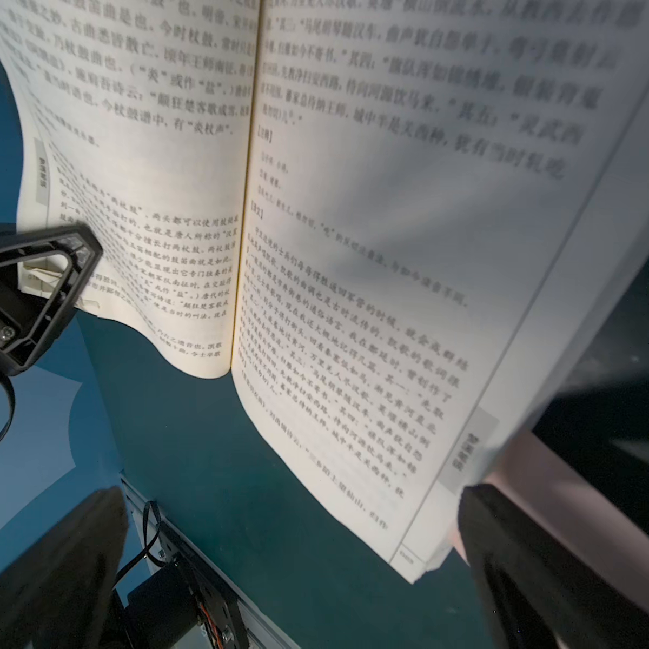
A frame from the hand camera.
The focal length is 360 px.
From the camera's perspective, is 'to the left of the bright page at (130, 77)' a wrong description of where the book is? Yes
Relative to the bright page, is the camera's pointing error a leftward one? No
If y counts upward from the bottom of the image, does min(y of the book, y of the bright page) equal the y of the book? Yes
